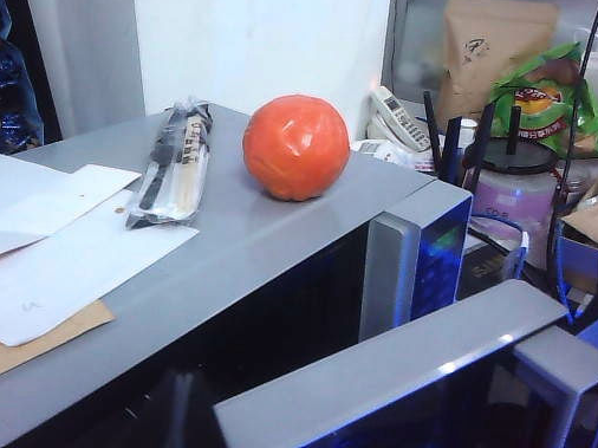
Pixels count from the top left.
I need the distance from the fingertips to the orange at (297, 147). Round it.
10 inches.
